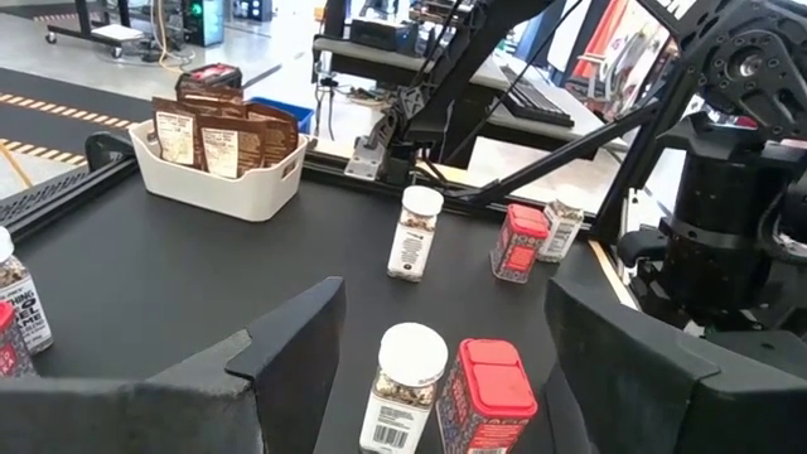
**Question:** For an observer way out past the red lid at (502,399) and the white-lidded jar at (421,208), facing the camera, which would be the background object, the white-lidded jar at (421,208) or the red lid at (502,399)?
**Answer:** the red lid

**Question:** If only the red lid at (502,399) can be moved, which way, right or left, should it go in the camera image to line up with the gripper?
**Answer:** left

**Question:** If a portrait-mode effect kept the foreground crisp and blurred the background, which of the white-lidded jar at (421,208) or the red lid at (502,399) would end up blurrier?
**Answer:** the white-lidded jar

